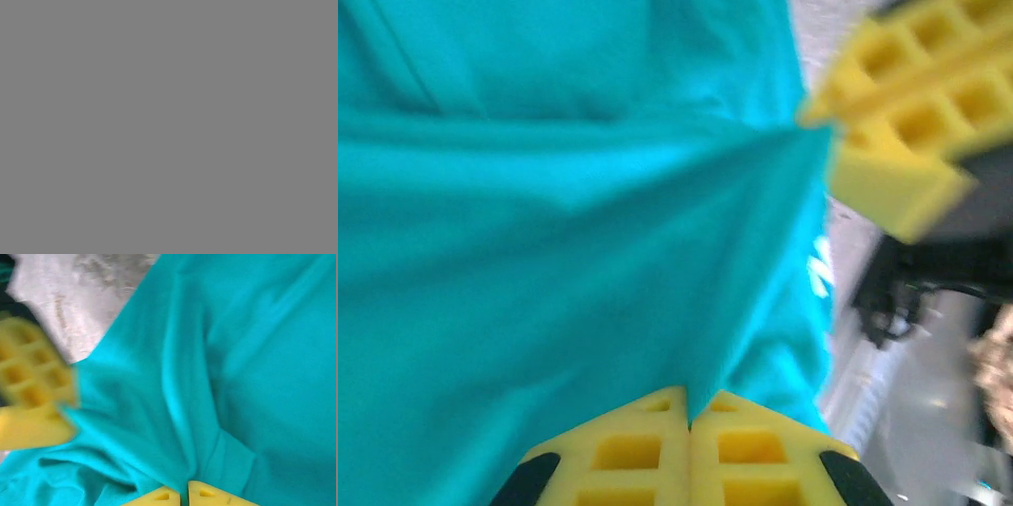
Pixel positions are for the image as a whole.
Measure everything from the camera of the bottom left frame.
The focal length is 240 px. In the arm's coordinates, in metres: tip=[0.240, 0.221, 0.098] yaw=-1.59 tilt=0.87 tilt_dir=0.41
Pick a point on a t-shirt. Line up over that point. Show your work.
T-shirt: pixel (275, 365)
Where the gripper would land: (230, 491)
Gap right in the picture ≈ 0.036 m
Gap up in the picture ≈ 0.076 m
Picture right, in the arm's axes = (cos(yaw), sin(yaw)) = (cos(-1.59), sin(-1.59)) = (-0.019, -1.000)
Picture up, in the arm's axes = (-sin(yaw), cos(yaw)) = (1.000, -0.019)
Move = gap right × picture right + gap up × picture up = 0.036 × (-0.019, -1.000) + 0.076 × (1.000, -0.019) = (0.075, -0.037) m
Goal = tip + move = (0.240, 0.221) + (0.075, -0.037) = (0.315, 0.184) m
Distance to move = √(0.075² + (-0.037)²) = 0.084 m
Already lined up (within 0.02 m)? 0.084 ≥ 0.02, so no
